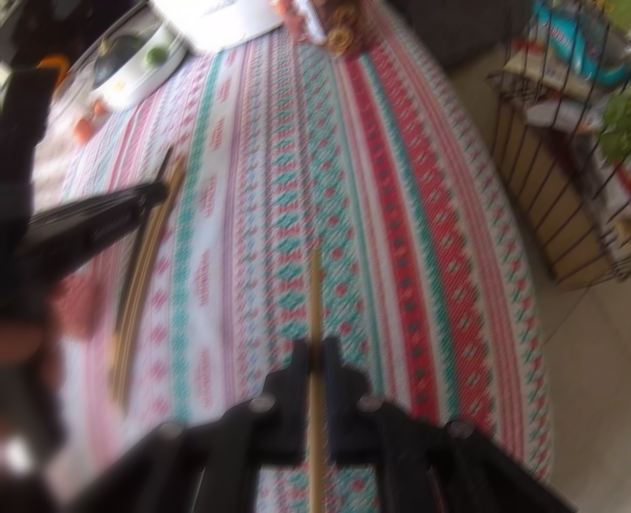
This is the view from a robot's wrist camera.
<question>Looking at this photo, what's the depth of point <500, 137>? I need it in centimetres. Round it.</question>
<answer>34 centimetres.</answer>
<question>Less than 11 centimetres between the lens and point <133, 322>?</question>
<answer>No.</answer>
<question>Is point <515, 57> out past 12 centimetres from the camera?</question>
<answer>Yes.</answer>
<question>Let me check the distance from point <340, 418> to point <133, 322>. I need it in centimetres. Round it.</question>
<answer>21 centimetres.</answer>
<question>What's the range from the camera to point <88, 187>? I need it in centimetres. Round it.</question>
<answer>32 centimetres.</answer>
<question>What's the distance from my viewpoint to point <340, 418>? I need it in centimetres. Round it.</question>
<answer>7 centimetres.</answer>
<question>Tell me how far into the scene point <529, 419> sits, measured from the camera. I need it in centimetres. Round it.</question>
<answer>11 centimetres.</answer>
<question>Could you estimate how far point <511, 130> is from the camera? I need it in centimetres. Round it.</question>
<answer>30 centimetres.</answer>
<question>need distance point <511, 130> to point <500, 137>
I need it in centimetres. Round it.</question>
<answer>5 centimetres.</answer>
